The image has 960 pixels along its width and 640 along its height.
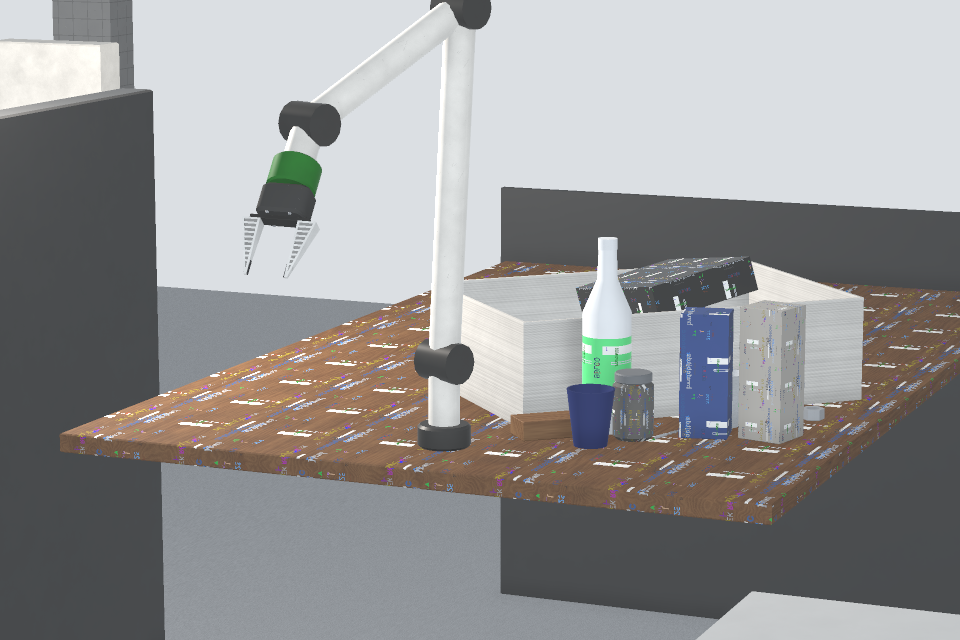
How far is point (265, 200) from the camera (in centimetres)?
386.3

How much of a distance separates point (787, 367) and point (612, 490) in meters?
0.42

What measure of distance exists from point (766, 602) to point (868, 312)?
2.08 meters

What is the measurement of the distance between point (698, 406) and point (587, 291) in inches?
18.59

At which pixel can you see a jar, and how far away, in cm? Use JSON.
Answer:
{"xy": [633, 405], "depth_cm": 414.1}

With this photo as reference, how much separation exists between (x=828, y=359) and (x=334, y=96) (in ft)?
3.26

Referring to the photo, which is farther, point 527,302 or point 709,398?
point 527,302

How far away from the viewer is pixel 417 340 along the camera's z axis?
4966mm

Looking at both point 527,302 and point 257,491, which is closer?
point 527,302

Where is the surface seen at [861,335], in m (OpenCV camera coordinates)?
(0.622, 0.025, 4.439)

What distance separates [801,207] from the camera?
5.58 m

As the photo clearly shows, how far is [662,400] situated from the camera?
170.23 inches

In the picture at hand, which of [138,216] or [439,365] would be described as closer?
[439,365]

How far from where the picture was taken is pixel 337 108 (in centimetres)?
393.9

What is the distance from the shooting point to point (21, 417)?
5.06 metres

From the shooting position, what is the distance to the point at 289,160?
3.88 meters

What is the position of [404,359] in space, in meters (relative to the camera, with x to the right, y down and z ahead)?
(-0.133, 0.070, 4.792)

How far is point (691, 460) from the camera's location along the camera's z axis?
403.8cm
